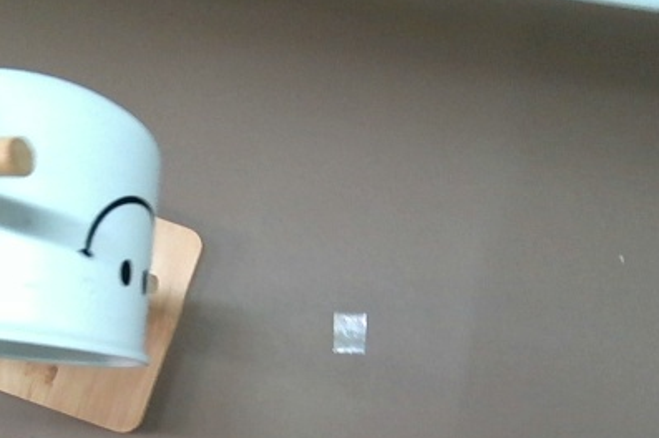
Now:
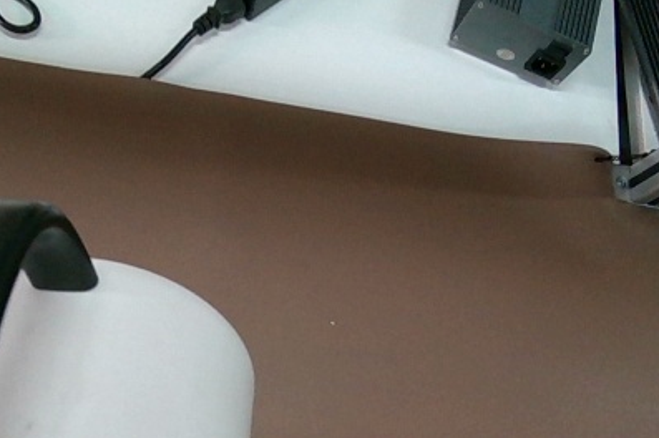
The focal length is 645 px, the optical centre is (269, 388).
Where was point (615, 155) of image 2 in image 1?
out of view
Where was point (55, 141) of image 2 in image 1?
[346, 50]
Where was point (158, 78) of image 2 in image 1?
out of view
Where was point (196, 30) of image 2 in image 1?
out of view
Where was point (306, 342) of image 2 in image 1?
[592, 284]
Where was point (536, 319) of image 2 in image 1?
out of view
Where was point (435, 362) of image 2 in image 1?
out of view
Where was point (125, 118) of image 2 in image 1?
[420, 24]
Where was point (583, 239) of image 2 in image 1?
out of view
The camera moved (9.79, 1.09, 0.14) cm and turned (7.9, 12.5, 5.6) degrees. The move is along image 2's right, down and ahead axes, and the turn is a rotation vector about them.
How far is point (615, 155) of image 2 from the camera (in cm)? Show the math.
Match in image 1: out of view, so can't triangulate
Estimated depth ≈ 64.2 cm
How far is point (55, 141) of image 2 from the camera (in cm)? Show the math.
Match in image 1: (346, 50)
Lens distortion: small
Without the rotation = (346, 50) rotated by (-7.9, -12.5, -5.6) degrees = (177, 157)
Parallax in x = 177 − 55 = 122 px
Pixels from centre = 177 − 269 = -92 px
Depth = (focal length × move right − pixels from centre × move ahead) ÷ parallax = (645 × 9.79 − (-92) × 0.14) ÷ 122 = (6314.55 − (-12.88)) ÷ 122 = 6327.43 ÷ 122 = 51.9 cm
